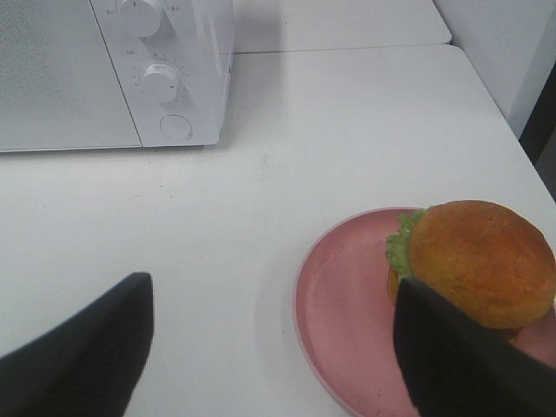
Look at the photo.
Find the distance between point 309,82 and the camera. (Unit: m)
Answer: 0.62 metres
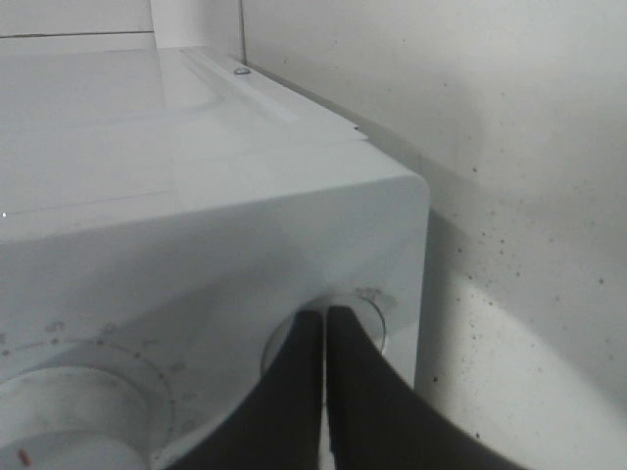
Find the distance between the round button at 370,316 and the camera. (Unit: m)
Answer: 0.12 metres
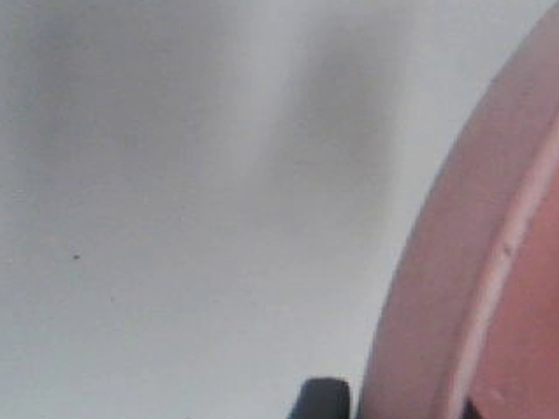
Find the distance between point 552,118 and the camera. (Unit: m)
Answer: 0.09 metres
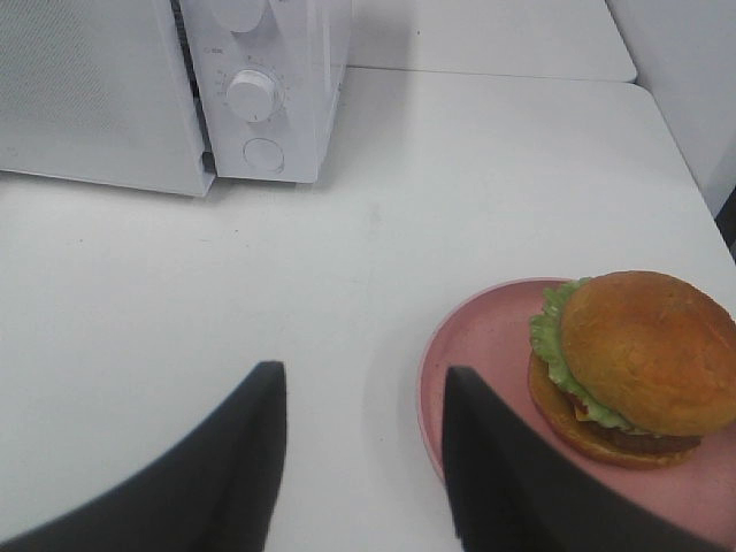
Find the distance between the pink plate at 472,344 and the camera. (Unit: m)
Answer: 0.41 metres
